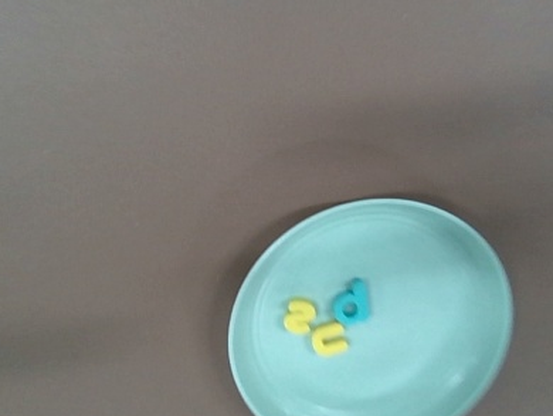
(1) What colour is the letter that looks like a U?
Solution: The U-shaped letter is yellow.
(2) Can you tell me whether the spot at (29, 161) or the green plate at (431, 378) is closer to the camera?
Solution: the spot at (29, 161)
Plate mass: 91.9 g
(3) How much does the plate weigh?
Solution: The plate has a mass of 91.9 g.
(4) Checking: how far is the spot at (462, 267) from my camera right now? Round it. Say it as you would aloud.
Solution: fifteen inches
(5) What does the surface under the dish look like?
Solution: It is a plain, smooth-looking greyish-brown surface.
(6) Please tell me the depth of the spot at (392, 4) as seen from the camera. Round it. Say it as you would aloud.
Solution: thirteen inches
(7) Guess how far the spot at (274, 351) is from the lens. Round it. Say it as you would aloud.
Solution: fifteen inches
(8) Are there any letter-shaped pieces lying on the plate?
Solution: Yes, there are.
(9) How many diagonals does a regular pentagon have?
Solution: A regular pentagon has five diagonals.
